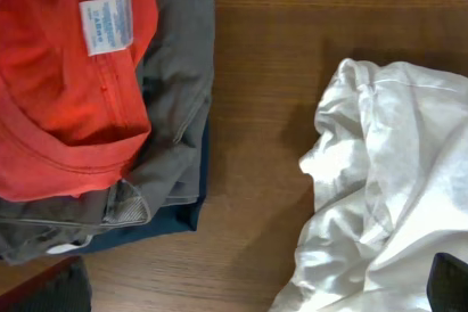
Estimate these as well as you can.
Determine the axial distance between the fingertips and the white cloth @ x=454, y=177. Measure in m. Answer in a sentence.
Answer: The approach depth from the fingertips to the white cloth @ x=454, y=177 is about 0.151m.
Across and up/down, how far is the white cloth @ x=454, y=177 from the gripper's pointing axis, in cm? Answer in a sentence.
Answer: The alignment correction needed for the white cloth @ x=454, y=177 in the gripper's frame is 13.6cm right and 6.2cm down.
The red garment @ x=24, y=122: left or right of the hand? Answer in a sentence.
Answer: Relative to my fingers, the red garment @ x=24, y=122 is on my left.
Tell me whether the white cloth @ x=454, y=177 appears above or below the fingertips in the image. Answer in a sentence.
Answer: In the image, the white cloth @ x=454, y=177 is above the fingertips.
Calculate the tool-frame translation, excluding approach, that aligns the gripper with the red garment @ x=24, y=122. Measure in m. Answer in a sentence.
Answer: The alignment correction needed for the red garment @ x=24, y=122 in the gripper's frame is 0.156m left and 0.021m down.
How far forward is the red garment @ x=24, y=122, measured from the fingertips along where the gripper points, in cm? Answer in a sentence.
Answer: In the pointing direction, the distance still to close between the jaws and the red garment @ x=24, y=122 is 15.3cm.
